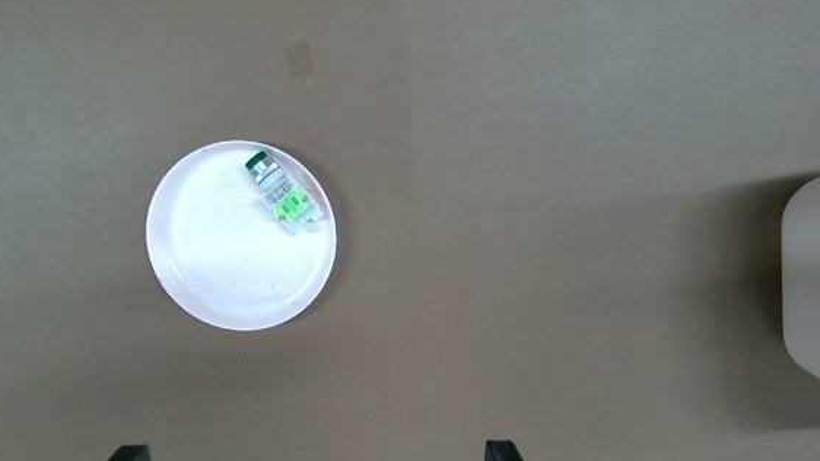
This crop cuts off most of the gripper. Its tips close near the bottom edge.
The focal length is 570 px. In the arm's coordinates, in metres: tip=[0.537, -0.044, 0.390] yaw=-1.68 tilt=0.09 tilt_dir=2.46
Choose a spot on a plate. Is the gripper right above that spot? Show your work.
Plate: pixel (228, 263)
Where the gripper would land: (366, 238)
Error right in the image ≈ -0.137 m
Error up in the image ≈ -0.022 m
Image right, in the arm's axes = (cos(yaw), sin(yaw)) = (cos(-1.68), sin(-1.68)) = (-0.109, -0.994)
Image up, in the arm's axes = (-sin(yaw), cos(yaw)) = (0.994, -0.109)
Move = error right * image right + error up * image up = -0.137 * (-0.109, -0.994) + (-0.022) * (0.994, -0.109) = (-0.007, 0.139) m
New position = tip + move = (0.537, -0.044) + (-0.007, 0.139) = (0.530, 0.095) m
Distance to move = sqrt((-0.007)^2 + 0.139^2) = 0.139 m
Lined up (within 0.02 m)? 0.139 >= 0.02, so no
